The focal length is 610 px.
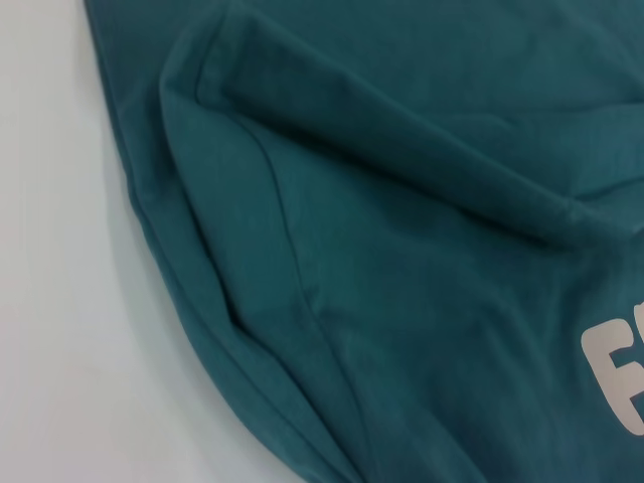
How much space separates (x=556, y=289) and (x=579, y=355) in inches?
1.14

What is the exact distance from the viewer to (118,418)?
0.190m

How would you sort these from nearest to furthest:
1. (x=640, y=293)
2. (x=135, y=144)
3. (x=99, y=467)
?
(x=99, y=467), (x=135, y=144), (x=640, y=293)

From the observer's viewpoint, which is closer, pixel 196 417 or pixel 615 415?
pixel 196 417

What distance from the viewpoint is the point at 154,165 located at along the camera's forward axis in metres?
0.221

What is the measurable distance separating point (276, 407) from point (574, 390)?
0.124m

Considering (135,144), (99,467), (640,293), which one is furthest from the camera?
(640,293)

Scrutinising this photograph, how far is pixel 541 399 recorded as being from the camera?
237 millimetres

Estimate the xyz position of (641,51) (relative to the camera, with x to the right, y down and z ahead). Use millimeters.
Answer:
(191, -113, 362)

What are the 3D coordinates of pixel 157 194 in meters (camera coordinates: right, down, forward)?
(-0.056, -0.018, 0.218)

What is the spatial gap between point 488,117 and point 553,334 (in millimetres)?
105

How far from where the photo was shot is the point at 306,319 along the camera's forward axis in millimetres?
214

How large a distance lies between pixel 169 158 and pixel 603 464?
0.661ft

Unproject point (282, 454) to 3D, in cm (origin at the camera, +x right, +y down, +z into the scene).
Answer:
(-1.1, 6.8, 19.9)

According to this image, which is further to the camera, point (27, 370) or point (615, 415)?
point (615, 415)

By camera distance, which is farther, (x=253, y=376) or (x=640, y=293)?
(x=640, y=293)

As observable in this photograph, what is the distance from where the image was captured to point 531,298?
258mm

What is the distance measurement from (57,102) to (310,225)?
104 millimetres

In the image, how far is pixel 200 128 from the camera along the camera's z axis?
0.223 metres

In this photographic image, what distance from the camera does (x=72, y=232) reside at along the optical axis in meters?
0.210

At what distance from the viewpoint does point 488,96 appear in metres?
0.300

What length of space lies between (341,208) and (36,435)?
0.421 ft

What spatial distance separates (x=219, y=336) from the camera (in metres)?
0.205
